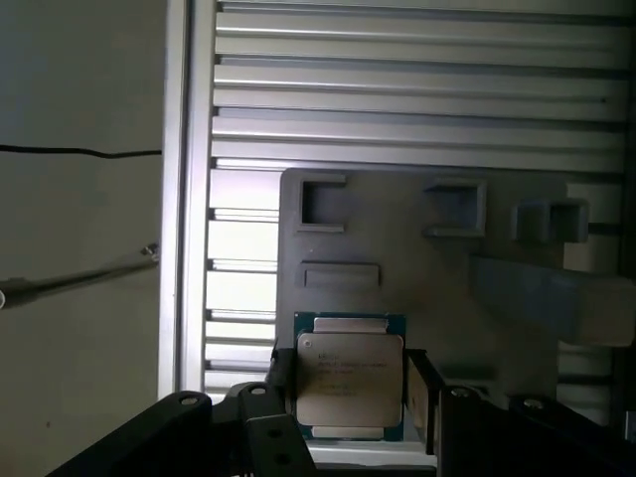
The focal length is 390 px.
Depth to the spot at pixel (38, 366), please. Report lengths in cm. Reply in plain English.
The camera sees the spot at pixel (38, 366) at a depth of 115.6 centimetres.

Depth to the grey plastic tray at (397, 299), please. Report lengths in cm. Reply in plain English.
The camera sees the grey plastic tray at (397, 299) at a depth of 29.8 centimetres.

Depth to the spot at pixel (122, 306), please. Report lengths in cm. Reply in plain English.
The camera sees the spot at pixel (122, 306) at a depth of 114.3 centimetres.

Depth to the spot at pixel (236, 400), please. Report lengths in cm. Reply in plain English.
The camera sees the spot at pixel (236, 400) at a depth of 11.6 centimetres.

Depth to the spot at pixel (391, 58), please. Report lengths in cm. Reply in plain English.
The camera sees the spot at pixel (391, 58) at a depth of 29.9 centimetres.

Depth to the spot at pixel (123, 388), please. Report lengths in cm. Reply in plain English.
The camera sees the spot at pixel (123, 388) at a depth of 115.5 centimetres.

